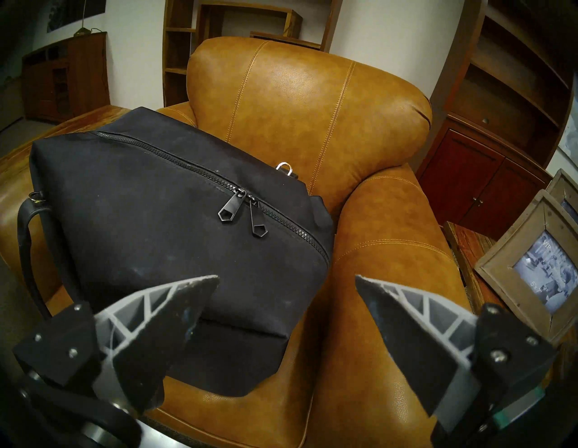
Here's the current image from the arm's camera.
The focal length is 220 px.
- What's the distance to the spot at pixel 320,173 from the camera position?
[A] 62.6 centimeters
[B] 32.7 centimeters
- [A]
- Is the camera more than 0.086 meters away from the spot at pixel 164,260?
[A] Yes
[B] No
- [A]
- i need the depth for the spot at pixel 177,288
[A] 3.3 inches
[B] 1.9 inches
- [A]
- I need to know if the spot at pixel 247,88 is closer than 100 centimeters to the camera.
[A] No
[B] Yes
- [B]
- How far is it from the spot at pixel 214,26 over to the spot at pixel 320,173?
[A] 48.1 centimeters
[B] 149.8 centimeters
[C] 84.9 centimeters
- [B]
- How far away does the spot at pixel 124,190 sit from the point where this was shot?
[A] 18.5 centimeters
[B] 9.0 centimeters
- [A]
